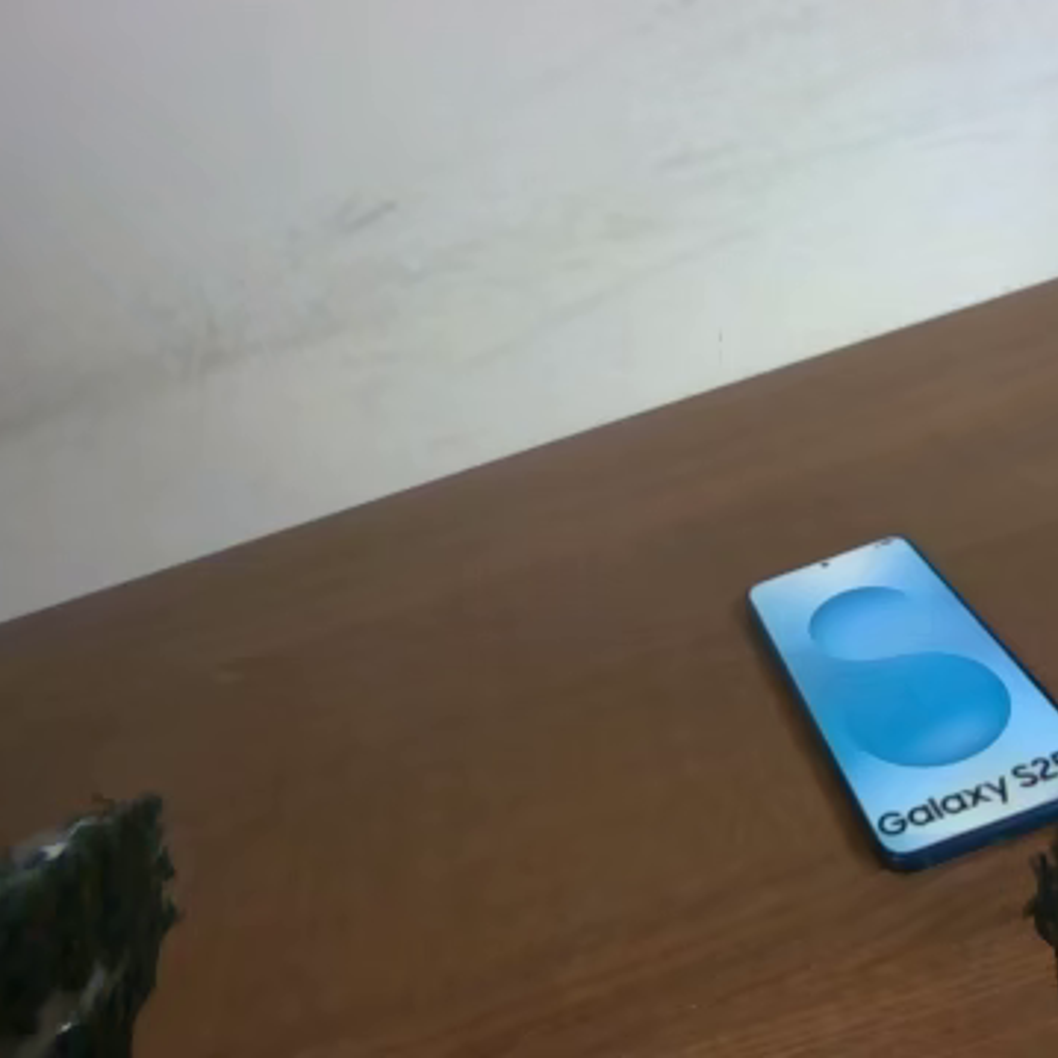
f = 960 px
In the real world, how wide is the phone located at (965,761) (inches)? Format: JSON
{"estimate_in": 2.9}
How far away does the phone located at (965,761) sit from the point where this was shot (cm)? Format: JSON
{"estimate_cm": 30.5}
